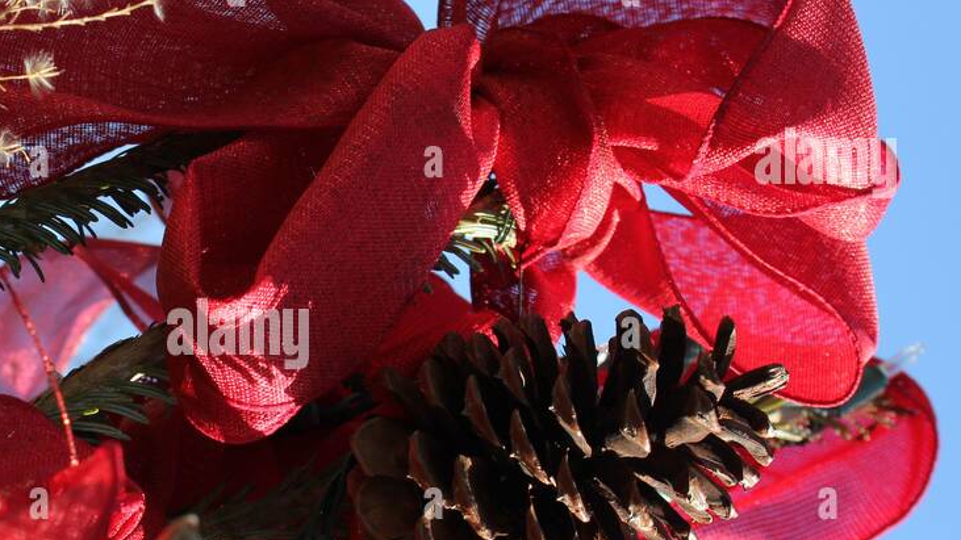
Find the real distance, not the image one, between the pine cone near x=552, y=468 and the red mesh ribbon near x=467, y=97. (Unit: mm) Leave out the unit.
69
